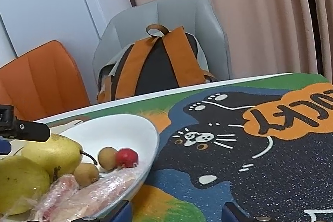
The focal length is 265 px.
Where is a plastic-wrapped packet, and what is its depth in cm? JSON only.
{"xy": [83, 196], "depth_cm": 22.3}
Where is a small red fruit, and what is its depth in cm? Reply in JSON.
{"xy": [127, 157], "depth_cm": 28.5}
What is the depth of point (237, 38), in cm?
138.9
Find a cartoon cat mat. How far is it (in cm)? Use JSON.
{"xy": [274, 164], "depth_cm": 24.8}
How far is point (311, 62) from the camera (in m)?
1.347
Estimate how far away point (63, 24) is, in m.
1.020
